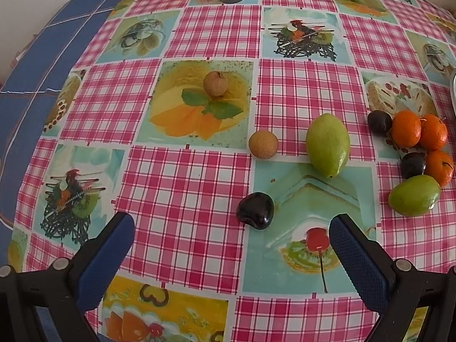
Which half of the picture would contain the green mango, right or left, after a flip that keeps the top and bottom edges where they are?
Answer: left
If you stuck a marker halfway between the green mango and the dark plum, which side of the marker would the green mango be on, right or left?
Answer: right
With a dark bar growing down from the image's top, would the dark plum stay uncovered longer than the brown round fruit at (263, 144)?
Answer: yes
